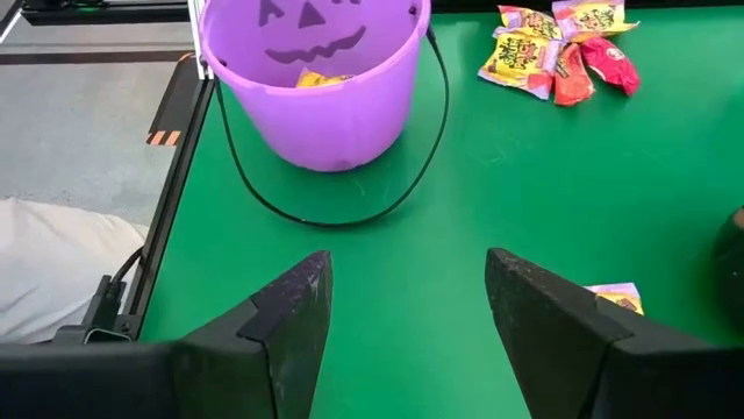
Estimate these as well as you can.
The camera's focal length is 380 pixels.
To aim straight at the packet at [517, 68], how far up or down in the gripper's own frame should the gripper travel? Measure in metres.
Answer: Up: 0.054 metres.
Lateral offset direction of the red candy at [608, 62] relative to the TCP: left or right?
Answer: Right.
Quick sanity check: is the purple bucket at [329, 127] closer than 0.14 metres to the end effector tips?
Answer: No.
